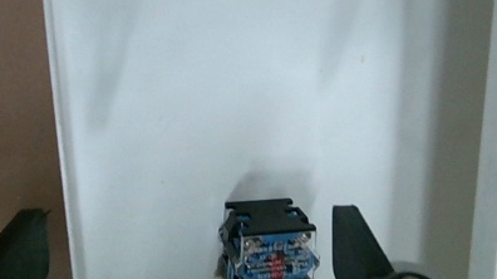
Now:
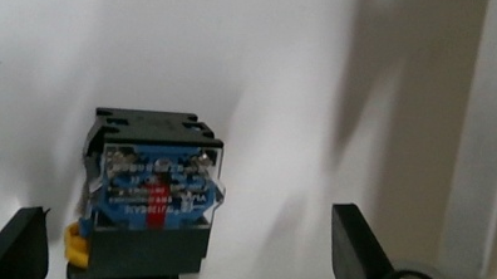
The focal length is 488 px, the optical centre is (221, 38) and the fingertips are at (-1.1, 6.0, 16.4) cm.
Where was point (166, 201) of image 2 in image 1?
[282, 268]
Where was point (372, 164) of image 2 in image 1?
[421, 211]
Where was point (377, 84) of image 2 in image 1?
[419, 156]
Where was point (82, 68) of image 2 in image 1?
[215, 179]
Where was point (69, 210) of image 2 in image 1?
[212, 271]
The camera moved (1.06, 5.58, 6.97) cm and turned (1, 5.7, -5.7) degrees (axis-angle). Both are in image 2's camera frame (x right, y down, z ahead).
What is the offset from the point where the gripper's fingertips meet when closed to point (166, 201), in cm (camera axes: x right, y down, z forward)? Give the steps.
In image 1: (282, 268)
Lens distortion: small
Corrected for the turn = (282, 268) rotated by (-1, -5.7, 5.7) degrees = (210, 280)
Disparity in y = 280 - 201 = 79 px
Pixels from centre = 280 - 38 = 242 px
Depth = (focal length * move down - pixels from centre * move ahead) / disparity = (488 * 5.58 - 242 * 6.97) / 79 = (2723.04 - 1686.74) / 79 = 1036.3 / 79 = 13.1 cm
Right of the camera = (x - centre x) * depth / focal length = (166 - 221) * 13.1 / 488 = -1.5 cm
Down from the camera = (y - centre y) * depth / focal length = (201 - 38) * 13.1 / 488 = 4.4 cm
Offset = (right, down, depth) - fingertips = (-1.5, 4.4, 13.1) - (-1.1, 6.0, 16.4) = (-0.4, -1.6, -3.3) cm
Would closing now pinch that exact spot? no
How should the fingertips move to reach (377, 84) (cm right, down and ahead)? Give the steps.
In image 1: (419, 156)
Lens distortion: small
Corrected for the turn = (419, 156) rotated by (-1, -5.7, 5.7) degrees = (353, 177)
Disparity in y = 177 - 84 = 93 px
Pixels from centre = 177 - 38 = 139 px
Depth = (focal length * move down - pixels from centre * move ahead) / disparity = (488 * 5.58 - 139 * 6.97) / 93 = (2723.04 - 968.83) / 93 = 1754.21 / 93 = 18.9 cm
Right of the camera = (x - centre x) * depth / focal length = (377 - 221) * 18.9 / 488 = 6.0 cm
Down from the camera = (y - centre y) * depth / focal length = (84 - 38) * 18.9 / 488 = 1.8 cm
Offset = (right, down, depth) - fingertips = (6.0, 1.8, 18.9) - (-1.1, 6.0, 16.4) = (7.1, -4.2, 2.5) cm
Would closing now pinch that exact spot? no
